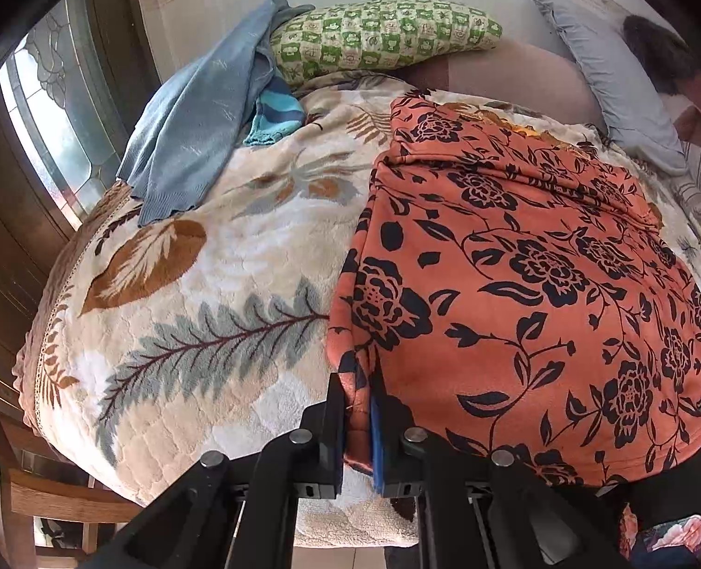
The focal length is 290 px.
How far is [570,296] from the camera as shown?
0.17m

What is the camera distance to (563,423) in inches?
4.98

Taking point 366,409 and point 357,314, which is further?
point 357,314

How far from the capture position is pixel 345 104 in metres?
0.43

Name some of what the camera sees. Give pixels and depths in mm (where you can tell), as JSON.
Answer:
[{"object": "grey pillow", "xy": [613, 76]}, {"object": "green checked pillow", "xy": [381, 35]}, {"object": "blue knit garment", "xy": [199, 132], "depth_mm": 360}, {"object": "cream leaf-patterned blanket", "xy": [204, 290], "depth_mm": 204}]

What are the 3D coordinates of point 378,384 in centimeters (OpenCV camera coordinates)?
(1.2, 4.1, 11.2)

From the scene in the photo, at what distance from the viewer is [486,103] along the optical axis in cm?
46.5

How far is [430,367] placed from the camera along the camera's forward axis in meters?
0.15

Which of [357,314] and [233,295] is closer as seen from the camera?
[357,314]

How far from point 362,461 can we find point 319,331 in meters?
0.09

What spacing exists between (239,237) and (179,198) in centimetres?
13.9

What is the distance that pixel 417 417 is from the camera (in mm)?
137

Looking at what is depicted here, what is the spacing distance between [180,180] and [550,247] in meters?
0.43

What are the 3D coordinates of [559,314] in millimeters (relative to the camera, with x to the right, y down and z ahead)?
(150, 19, 164)

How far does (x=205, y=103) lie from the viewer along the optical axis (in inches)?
14.27

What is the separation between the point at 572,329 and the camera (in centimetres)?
15.8

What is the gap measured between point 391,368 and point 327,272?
0.262 ft

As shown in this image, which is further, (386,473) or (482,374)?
(482,374)
